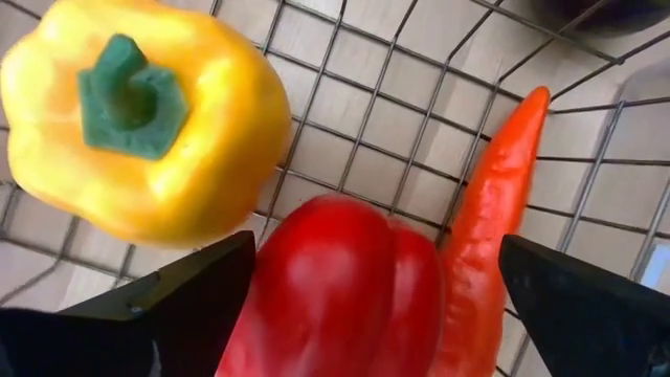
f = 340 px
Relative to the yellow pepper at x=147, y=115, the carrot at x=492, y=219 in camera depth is farther.
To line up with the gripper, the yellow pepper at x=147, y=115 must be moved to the right in this image.
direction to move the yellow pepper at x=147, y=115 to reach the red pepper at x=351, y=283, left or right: right
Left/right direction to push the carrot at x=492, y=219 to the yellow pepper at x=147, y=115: left.
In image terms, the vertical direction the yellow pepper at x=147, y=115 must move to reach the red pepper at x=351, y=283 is down.
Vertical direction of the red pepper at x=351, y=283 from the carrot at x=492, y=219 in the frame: down
